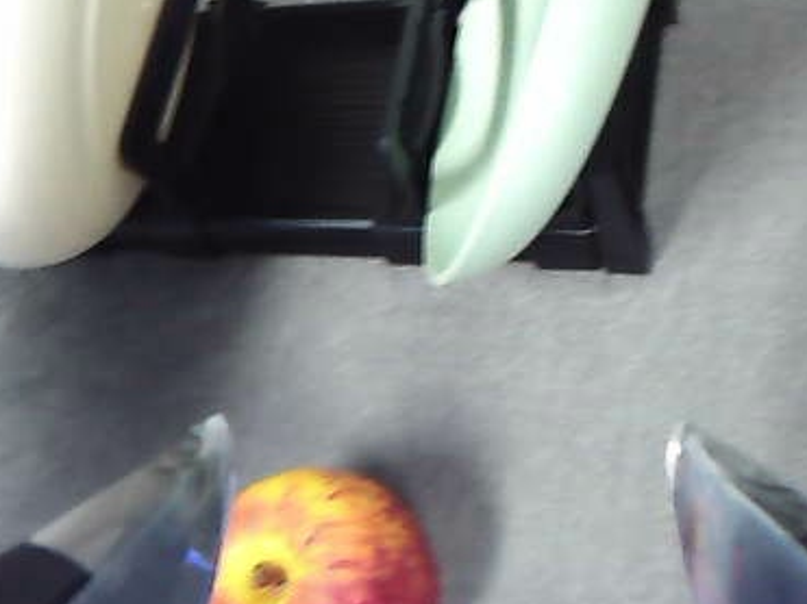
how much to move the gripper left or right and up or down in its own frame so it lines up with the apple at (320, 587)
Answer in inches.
1.5in to the left and 4.3in down

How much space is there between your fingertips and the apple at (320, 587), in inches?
roughly 6.5in

